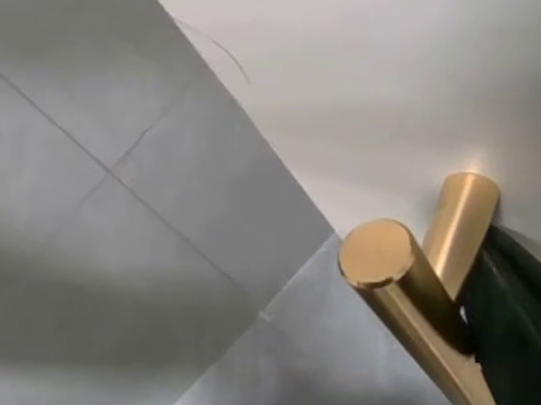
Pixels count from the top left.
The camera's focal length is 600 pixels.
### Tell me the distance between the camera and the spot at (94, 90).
0.556 metres.

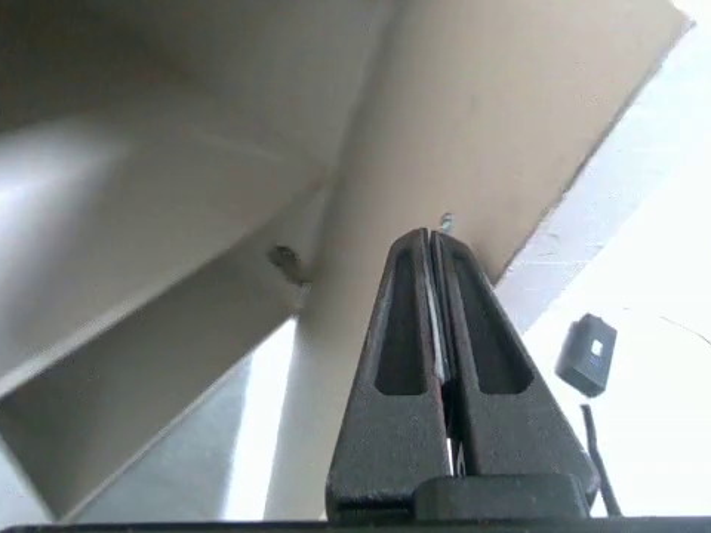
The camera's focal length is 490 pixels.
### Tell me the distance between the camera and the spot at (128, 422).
0.576 metres.

